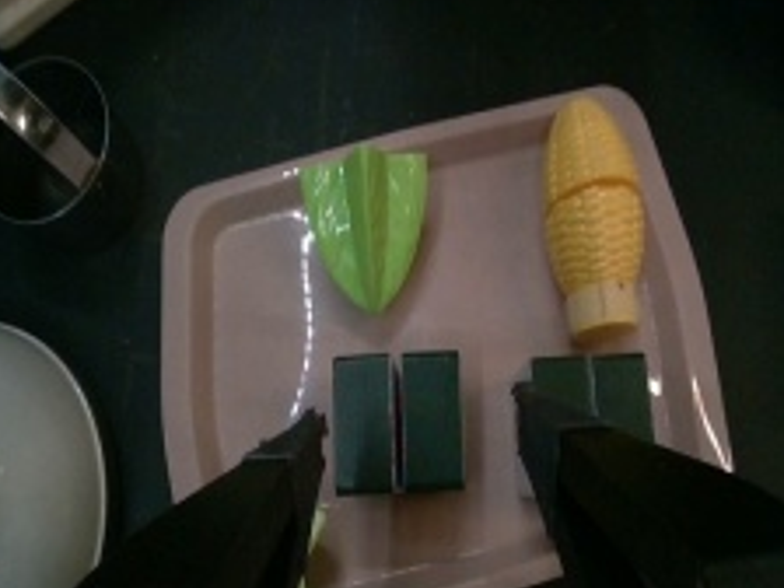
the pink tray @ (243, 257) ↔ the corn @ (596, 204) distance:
145 mm
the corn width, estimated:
34 mm
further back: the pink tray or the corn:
the pink tray
